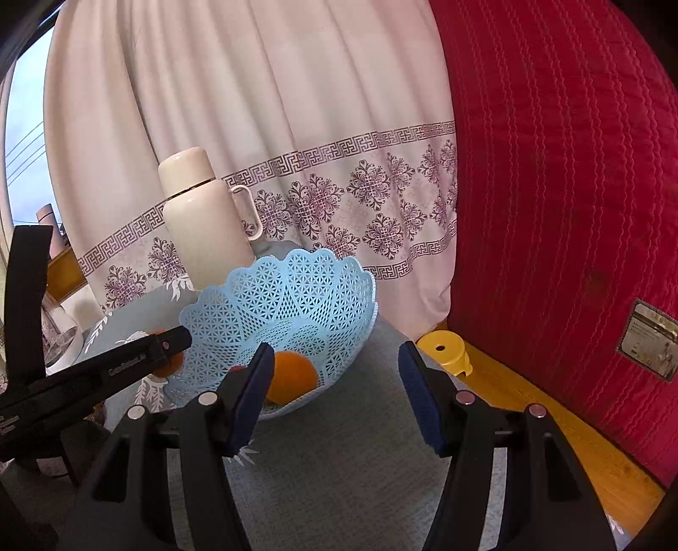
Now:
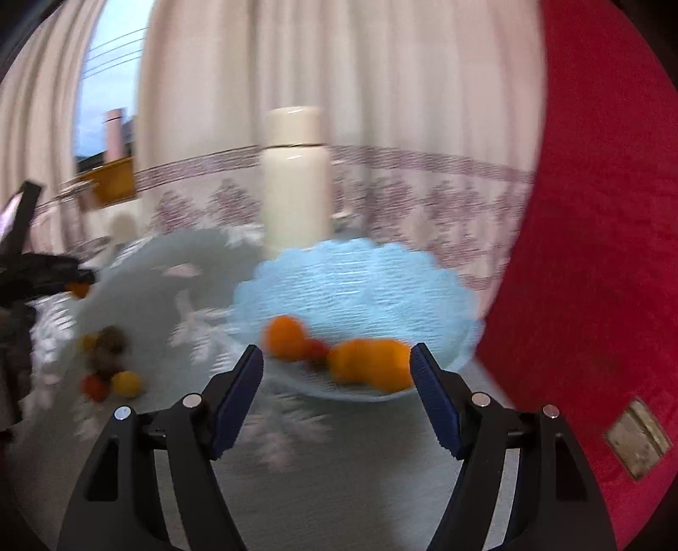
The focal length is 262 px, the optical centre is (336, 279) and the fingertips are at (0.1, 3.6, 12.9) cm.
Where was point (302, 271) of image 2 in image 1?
[220, 306]
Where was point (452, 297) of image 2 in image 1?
[360, 284]
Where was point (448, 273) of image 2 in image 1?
[355, 260]
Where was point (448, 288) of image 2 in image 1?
[356, 276]
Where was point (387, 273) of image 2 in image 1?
[298, 280]
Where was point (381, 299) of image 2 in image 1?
[299, 307]
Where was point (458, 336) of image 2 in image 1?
[367, 323]
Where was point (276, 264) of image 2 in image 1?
[195, 307]
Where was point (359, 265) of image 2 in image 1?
[269, 283]
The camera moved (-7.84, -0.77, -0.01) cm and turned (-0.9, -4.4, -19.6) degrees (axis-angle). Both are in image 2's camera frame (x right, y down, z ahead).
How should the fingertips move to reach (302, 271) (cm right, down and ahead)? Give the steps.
Match in image 1: (220, 306)
Lens distortion: too large to triangulate
Estimated depth ≈ 30.3 cm
Right of the camera = (x - centre x) * depth / focal length = (302 - 336) * 30.3 / 262 = -3.9 cm
Down from the camera = (y - centre y) * depth / focal length = (271 - 279) * 30.3 / 262 = -0.9 cm
Offset = (right, down, depth) - fingertips = (-3.9, -0.9, 30.3) - (0.1, 3.6, 12.9) = (-4.0, -4.5, 17.4) cm
Between the fingers? no
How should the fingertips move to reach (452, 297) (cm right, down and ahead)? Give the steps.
Match in image 1: (360, 284)
Lens distortion: too large to triangulate
Estimated depth ≈ 24.3 cm
Right of the camera ≈ 11.6 cm
Down from the camera ≈ 1.8 cm
Offset = (right, down, depth) - fingertips = (11.6, 1.8, 24.3) - (0.1, 3.6, 12.9) = (11.5, -1.8, 11.4) cm
Between the fingers? no
